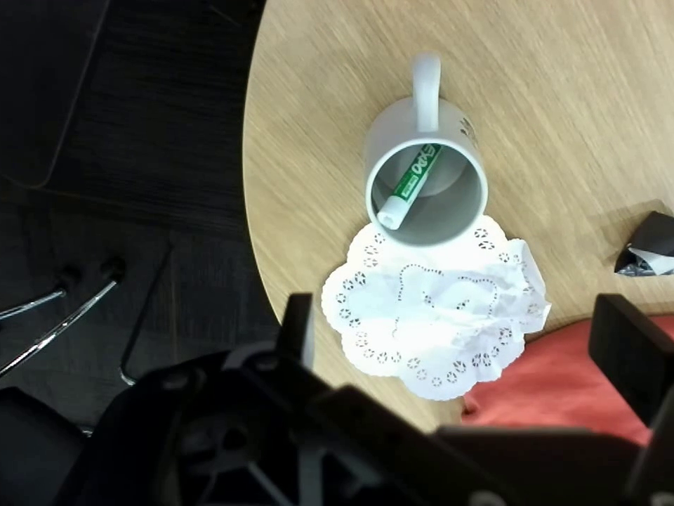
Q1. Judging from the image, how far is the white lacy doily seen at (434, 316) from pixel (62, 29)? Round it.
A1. approx. 39 cm

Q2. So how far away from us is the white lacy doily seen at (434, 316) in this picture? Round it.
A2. approx. 52 cm

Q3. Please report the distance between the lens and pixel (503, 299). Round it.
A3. approx. 50 cm

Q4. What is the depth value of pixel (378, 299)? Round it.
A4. approx. 52 cm

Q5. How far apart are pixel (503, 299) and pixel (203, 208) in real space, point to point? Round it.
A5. approx. 102 cm

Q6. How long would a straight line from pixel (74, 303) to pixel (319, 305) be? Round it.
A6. approx. 128 cm

